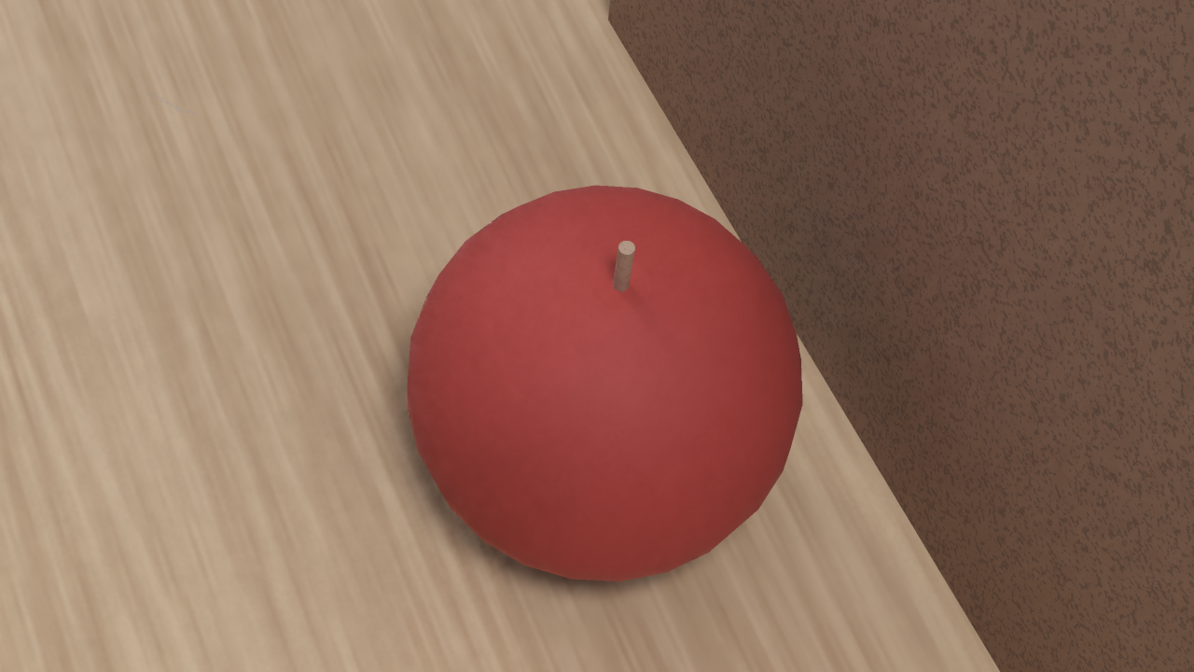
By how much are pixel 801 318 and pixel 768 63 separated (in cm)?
5.0

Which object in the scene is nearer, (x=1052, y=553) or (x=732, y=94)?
(x=1052, y=553)

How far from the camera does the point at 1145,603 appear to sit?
313mm

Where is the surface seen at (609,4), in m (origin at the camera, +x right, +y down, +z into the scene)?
(0.003, -0.067, 0.437)

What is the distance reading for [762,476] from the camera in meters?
0.341

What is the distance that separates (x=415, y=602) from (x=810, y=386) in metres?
0.083

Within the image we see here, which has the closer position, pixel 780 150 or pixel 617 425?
pixel 617 425

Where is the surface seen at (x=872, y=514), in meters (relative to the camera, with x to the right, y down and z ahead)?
(0.048, 0.031, 0.381)

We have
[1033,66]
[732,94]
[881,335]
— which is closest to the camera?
[1033,66]

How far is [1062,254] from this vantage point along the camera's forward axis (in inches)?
11.83

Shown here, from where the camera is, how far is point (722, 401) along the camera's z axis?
0.330m

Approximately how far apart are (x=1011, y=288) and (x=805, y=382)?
0.082 m

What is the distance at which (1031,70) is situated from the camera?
0.292 m

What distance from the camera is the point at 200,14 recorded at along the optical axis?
42.7cm

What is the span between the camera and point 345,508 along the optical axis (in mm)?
374

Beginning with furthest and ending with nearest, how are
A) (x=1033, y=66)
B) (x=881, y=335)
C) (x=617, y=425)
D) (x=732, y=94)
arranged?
(x=732, y=94), (x=881, y=335), (x=617, y=425), (x=1033, y=66)

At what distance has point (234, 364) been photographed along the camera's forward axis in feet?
1.269

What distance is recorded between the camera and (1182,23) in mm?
256

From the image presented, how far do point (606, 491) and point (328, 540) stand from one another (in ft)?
0.210

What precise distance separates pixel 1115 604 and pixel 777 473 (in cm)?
5.8

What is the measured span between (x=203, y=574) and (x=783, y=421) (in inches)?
4.00

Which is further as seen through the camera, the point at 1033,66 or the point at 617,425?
the point at 617,425

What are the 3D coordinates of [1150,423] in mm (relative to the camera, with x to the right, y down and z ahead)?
(75, 12, 294)
